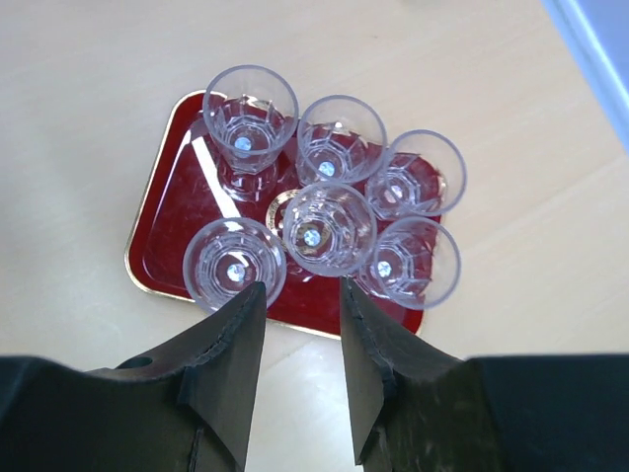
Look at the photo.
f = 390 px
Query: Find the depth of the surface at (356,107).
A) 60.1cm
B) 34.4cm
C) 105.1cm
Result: B
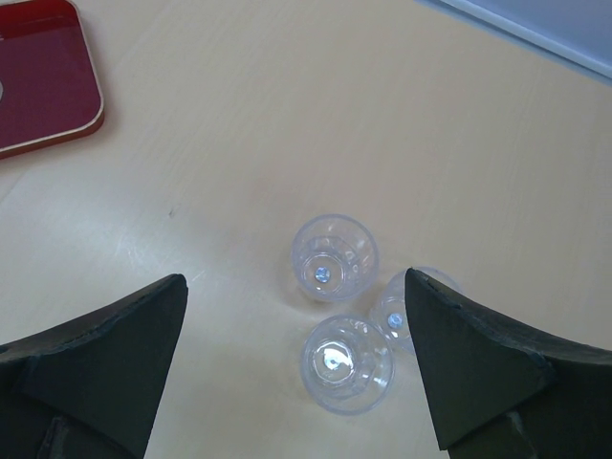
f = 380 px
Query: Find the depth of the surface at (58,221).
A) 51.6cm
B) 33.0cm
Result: B
